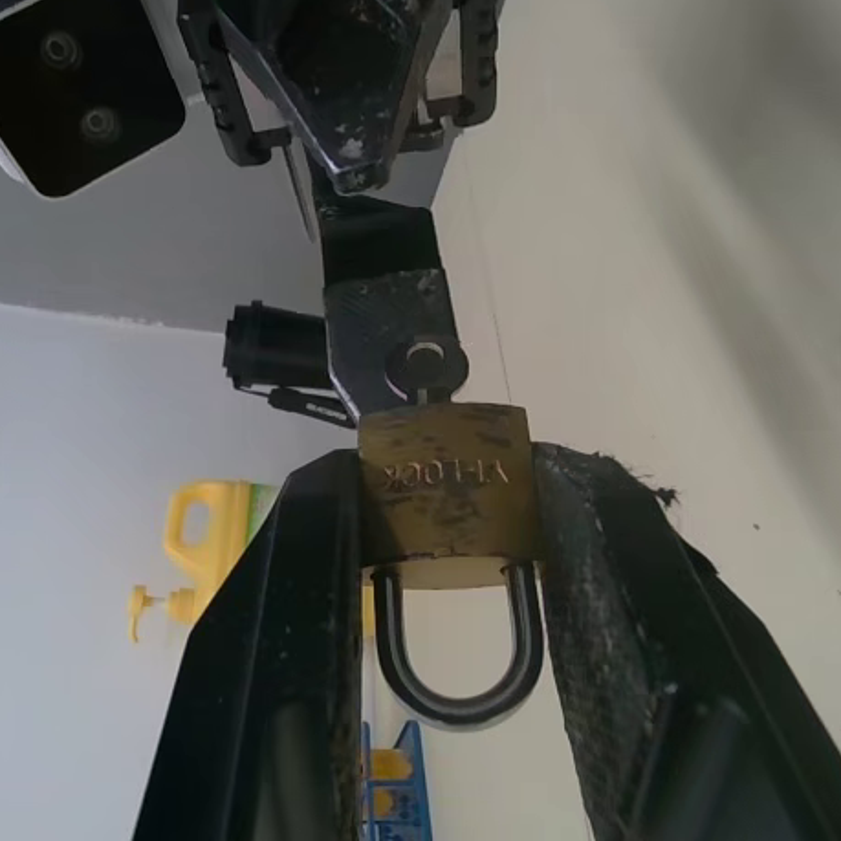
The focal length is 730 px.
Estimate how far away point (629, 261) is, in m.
0.331
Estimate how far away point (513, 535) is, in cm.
9.1
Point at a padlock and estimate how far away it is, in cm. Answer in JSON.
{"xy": [451, 510], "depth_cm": 9.2}
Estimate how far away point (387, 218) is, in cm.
15.8
